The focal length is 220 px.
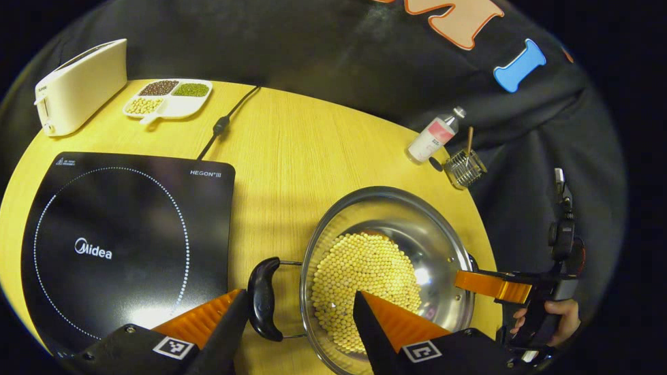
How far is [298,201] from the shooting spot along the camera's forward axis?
30.1 cm

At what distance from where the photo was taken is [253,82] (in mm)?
416

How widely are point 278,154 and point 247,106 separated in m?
0.150

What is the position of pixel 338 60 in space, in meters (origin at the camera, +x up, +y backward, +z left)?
(0.313, -0.397, -0.021)

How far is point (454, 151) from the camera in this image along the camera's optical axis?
0.700 metres

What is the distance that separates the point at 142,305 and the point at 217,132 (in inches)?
10.79

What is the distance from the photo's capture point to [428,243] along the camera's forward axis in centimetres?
28.5

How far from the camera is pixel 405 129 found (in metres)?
0.607

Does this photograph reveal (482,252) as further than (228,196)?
Yes

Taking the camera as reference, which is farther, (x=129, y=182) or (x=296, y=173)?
(x=296, y=173)

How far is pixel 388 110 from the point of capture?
0.547 m

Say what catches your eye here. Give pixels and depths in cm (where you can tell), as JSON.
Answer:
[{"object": "divided dish", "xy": [168, 99], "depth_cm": 28.5}, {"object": "toaster", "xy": [80, 86]}, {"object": "table", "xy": [289, 140], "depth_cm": 36.6}, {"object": "bottle", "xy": [434, 136], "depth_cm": 44.6}, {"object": "cooktop", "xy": [127, 241], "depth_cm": 12.0}, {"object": "pot", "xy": [389, 276], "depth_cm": 25.2}]

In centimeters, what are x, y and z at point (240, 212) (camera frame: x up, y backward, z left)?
(-3.4, -25.0, 11.5)

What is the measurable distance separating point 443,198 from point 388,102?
306 millimetres

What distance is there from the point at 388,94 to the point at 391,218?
38.5 cm

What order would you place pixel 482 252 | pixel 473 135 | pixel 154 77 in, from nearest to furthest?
pixel 154 77, pixel 482 252, pixel 473 135

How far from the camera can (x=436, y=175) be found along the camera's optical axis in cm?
54.6

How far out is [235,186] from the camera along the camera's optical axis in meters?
0.268
